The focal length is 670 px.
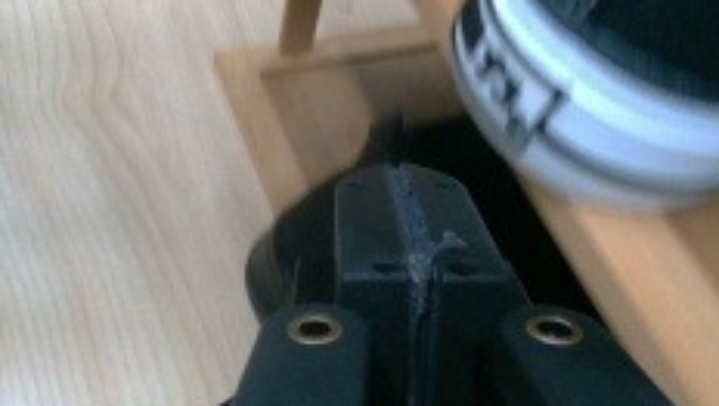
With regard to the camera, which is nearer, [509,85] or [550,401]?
[550,401]

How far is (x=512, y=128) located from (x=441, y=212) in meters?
0.043

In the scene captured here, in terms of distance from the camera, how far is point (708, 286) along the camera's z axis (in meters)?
0.138

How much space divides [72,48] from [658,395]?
0.372 metres

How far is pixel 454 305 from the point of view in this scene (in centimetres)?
8.2

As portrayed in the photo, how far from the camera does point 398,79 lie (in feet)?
1.320

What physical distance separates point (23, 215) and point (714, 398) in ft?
0.959

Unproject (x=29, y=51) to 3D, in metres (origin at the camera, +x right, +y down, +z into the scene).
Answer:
(-0.182, -0.084, 0.360)

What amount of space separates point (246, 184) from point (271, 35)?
0.109 m

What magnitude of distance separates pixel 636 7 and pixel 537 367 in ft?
0.260

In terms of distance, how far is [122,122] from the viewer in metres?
0.350

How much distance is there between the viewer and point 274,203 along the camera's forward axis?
33.5 cm

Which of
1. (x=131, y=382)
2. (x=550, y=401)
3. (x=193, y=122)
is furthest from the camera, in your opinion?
(x=193, y=122)

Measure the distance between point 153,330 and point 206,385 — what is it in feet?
0.114

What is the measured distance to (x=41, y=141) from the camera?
1.092 ft

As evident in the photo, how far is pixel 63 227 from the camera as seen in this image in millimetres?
312

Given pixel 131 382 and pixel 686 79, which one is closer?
pixel 686 79

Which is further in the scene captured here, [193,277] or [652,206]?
[193,277]

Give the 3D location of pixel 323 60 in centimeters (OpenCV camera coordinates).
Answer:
(-2.1, -8.3, 39.2)

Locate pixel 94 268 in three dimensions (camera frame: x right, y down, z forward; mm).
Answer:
(-123, 30, 306)

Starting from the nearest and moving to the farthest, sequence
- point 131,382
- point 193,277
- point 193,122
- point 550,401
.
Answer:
point 550,401 < point 131,382 < point 193,277 < point 193,122

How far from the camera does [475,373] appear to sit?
0.083 metres

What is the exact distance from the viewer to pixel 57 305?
29.3cm
